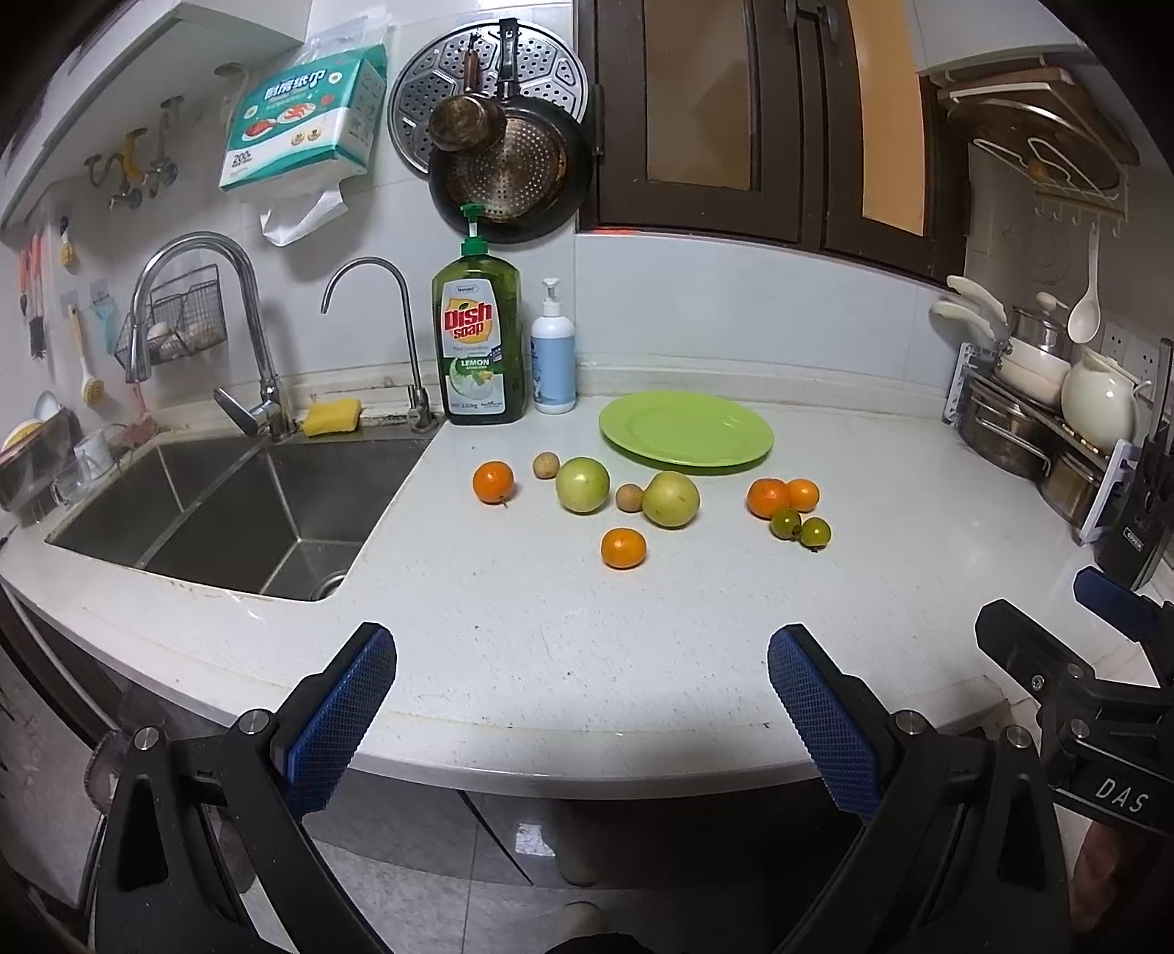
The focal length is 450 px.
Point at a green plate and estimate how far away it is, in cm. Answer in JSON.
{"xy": [687, 428], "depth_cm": 57.4}
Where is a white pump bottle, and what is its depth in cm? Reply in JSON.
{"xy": [553, 351], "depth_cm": 57.4}
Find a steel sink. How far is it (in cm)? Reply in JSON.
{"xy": [235, 507], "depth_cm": 54.8}
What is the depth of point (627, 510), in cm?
42.3
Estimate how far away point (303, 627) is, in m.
0.294
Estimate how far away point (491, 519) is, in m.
0.417
